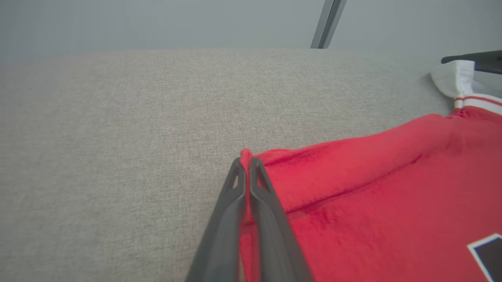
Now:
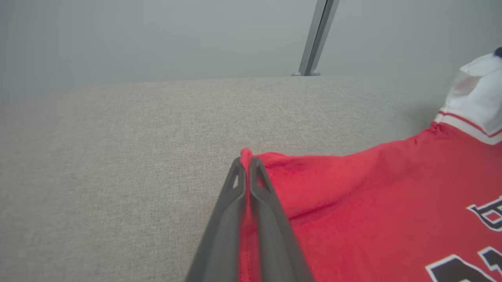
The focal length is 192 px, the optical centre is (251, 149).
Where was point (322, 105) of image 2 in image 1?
[344, 75]
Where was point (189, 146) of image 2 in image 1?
[199, 110]
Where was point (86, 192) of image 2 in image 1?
[84, 155]
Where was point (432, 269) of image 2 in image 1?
[474, 248]
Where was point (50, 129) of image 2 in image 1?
[45, 91]
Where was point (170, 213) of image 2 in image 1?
[180, 179]
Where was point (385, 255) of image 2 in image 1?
[425, 230]
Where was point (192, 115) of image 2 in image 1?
[202, 80]
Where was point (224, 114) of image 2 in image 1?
[236, 80]
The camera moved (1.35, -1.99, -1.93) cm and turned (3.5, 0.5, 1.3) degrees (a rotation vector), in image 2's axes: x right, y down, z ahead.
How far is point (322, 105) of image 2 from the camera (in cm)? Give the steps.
Match in image 1: (344, 75)
Lens distortion: small
With the camera's turn undone = (344, 75) rotated by (-3.5, -0.5, -1.3) degrees = (338, 86)
Shift in y = 86 − 105 = -19 px
Pixels from centre = 86 − 149 = -63 px
Depth = (focal length × move down − pixels from centre × move ahead) ÷ shift = (192 × (-1.99) − (-63) × (-1.93)) ÷ (-19) = (-382.08 − 121.59) ÷ (-19) = -503.67 ÷ (-19) = 26.5 cm
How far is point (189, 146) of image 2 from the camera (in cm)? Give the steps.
Match in image 1: (199, 110)
Lens distortion: small
With the camera's turn undone = (199, 110) rotated by (-3.5, -0.5, -1.3) degrees = (197, 123)
Shift in y = 123 − 146 = -23 px
Pixels from centre = 123 − 149 = -26 px
Depth = (focal length × move down − pixels from centre × move ahead) ÷ shift = (192 × (-1.99) − (-26) × (-1.93)) ÷ (-23) = (-382.08 − 50.18) ÷ (-23) = -432.26 ÷ (-23) = 18.8 cm
